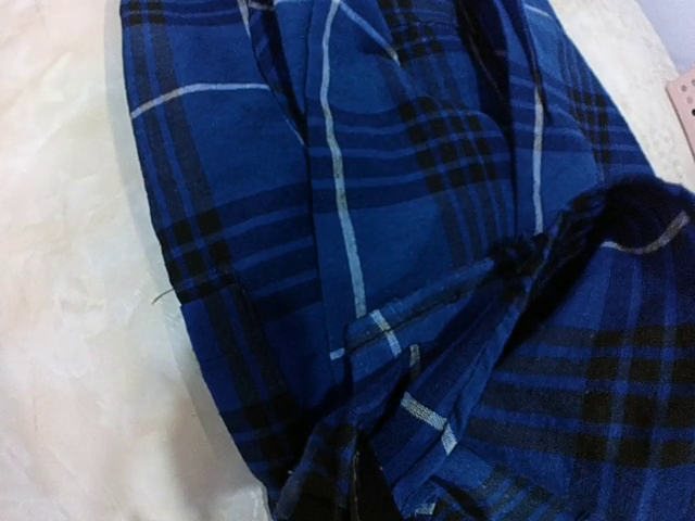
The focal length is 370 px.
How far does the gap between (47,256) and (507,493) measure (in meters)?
0.19

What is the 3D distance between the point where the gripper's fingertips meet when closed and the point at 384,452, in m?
0.01

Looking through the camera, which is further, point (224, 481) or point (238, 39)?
point (238, 39)

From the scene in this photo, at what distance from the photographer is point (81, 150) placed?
113 mm

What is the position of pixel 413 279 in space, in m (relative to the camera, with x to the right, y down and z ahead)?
(0.023, 0.008, 0.123)

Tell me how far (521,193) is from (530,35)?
0.283ft

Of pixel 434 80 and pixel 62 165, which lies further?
pixel 434 80

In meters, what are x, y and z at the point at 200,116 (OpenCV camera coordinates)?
(-0.052, -0.050, 0.120)

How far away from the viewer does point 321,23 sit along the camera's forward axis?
0.432 feet

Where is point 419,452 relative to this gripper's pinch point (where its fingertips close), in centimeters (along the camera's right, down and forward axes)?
(2.3, 0.9, 1.0)

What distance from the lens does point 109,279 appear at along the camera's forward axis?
11.0cm

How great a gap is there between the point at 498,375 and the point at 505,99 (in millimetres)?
116

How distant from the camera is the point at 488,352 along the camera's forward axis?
4.54 inches

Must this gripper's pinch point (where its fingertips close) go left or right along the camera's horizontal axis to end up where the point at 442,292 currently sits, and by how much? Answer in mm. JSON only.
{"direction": "right", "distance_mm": 33}

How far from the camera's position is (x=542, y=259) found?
126 mm

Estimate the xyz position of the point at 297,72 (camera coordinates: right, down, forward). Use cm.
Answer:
(-1.8, -7.0, 12.9)

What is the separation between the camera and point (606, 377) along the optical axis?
4.39 inches

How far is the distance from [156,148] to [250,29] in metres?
0.07

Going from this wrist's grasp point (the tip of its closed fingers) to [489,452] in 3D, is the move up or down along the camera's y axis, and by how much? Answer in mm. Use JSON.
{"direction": "down", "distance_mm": 18}

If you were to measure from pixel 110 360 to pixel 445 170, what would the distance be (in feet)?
0.45

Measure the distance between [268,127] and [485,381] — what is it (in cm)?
11.9

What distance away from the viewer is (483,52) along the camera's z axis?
15.3cm

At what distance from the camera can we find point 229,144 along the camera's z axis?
4.77 inches

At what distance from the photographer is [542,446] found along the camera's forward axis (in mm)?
108

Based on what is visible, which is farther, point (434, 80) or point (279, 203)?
point (434, 80)
